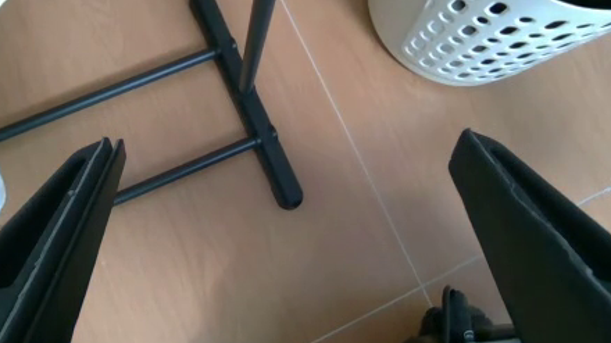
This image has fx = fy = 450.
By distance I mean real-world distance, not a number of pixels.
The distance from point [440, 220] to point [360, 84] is 26.9 centimetres.
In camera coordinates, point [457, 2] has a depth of 59.4 centimetres.
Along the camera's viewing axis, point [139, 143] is 71.2 centimetres out.
